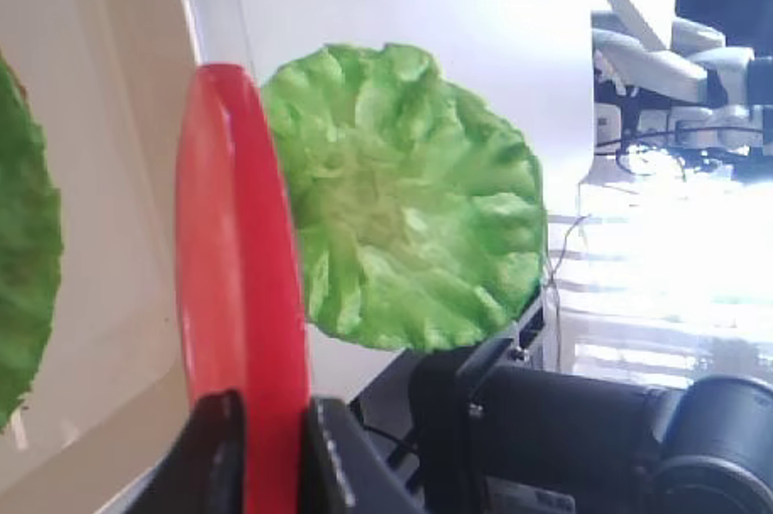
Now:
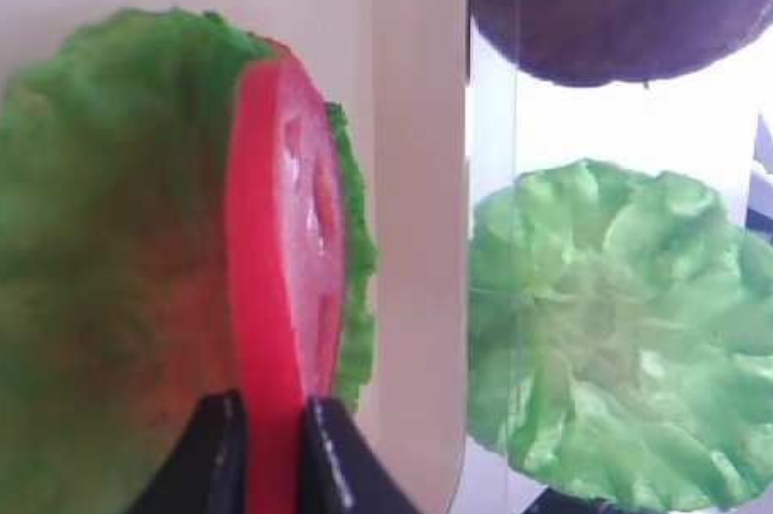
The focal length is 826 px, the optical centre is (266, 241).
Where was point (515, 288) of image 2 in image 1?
[295, 172]
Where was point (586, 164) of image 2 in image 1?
[327, 49]
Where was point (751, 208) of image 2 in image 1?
[647, 90]
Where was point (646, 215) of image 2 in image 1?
[383, 86]
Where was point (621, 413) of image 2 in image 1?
[400, 268]
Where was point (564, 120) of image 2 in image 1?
[349, 18]
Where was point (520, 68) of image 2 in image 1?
out of view
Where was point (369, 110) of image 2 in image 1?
[106, 24]
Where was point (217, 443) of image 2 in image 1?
on the gripper
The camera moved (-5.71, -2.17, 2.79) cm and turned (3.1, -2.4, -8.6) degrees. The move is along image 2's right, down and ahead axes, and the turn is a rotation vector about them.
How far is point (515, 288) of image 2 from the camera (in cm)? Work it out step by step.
Same point in image 1: (295, 172)
Lens distortion: small
With the camera's turn undone = (295, 172) rotated by (-3.1, 2.4, 8.6) degrees = (336, 224)
Parallax in x = 336 - 515 = -179 px
Pixels from centre = 336 - 266 = 70 px
Depth = (focal length × move right - pixels from centre × move ahead) / parallax = (826 × (-5.71) - 70 × 2.79) / (-179) = (-4716.46 - 195.3) / (-179) = -4911.76 / (-179) = 27.4 cm
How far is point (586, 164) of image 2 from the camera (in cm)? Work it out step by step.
Same point in image 1: (327, 49)
Lens distortion: small
With the camera's turn undone = (327, 49) rotated by (-3.1, 2.4, 8.6) degrees = (386, 108)
Parallax in x = 386 - 586 = -200 px
Pixels from centre = 386 - 266 = 120 px
Depth = (focal length × move right - pixels from centre × move ahead) / parallax = (826 × (-5.71) - 120 × 2.79) / (-200) = (-4716.46 - 334.8) / (-200) = -5051.26 / (-200) = 25.3 cm
